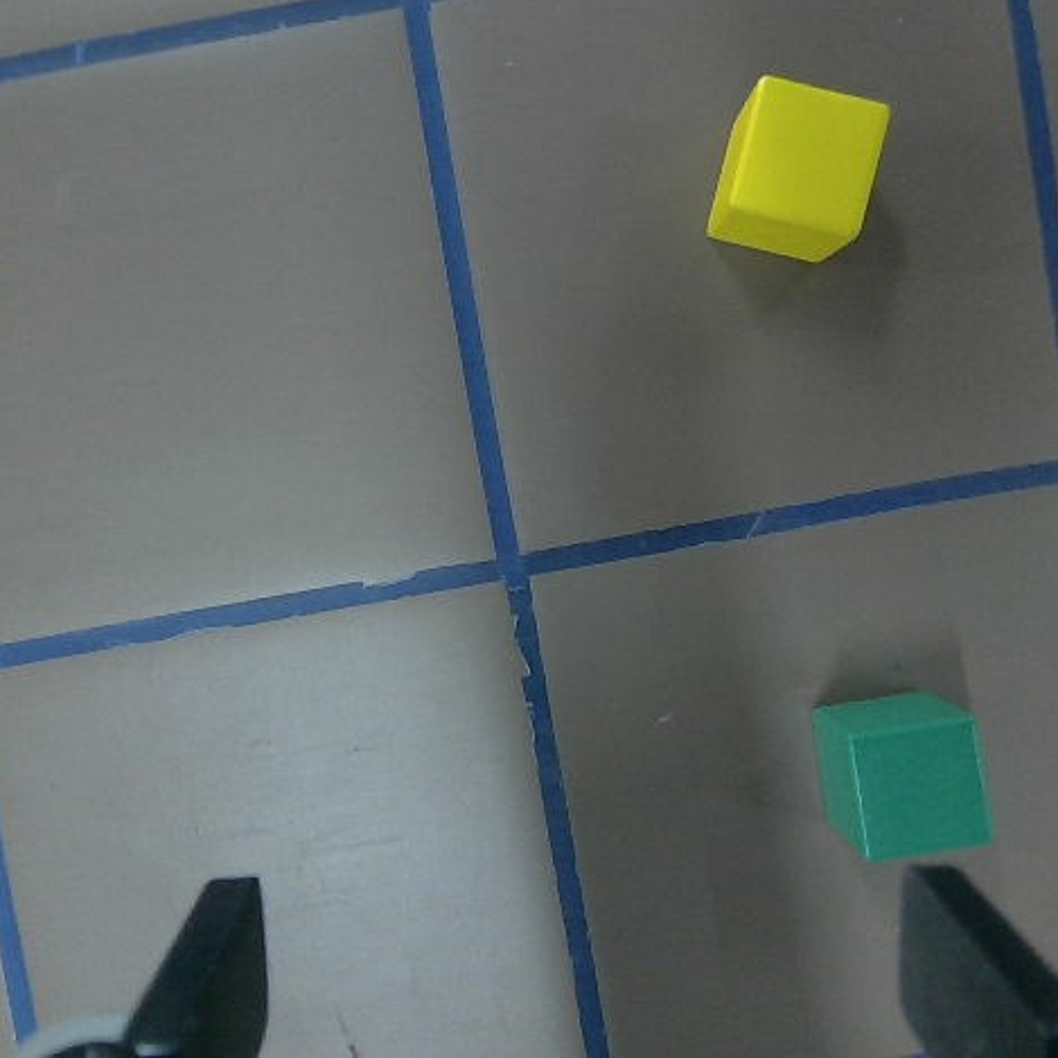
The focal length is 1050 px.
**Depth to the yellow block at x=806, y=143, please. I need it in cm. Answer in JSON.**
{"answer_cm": 37.8}

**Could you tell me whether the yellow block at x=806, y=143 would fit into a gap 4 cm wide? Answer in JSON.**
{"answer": false}

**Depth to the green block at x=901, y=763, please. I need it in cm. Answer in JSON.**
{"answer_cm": 38.4}

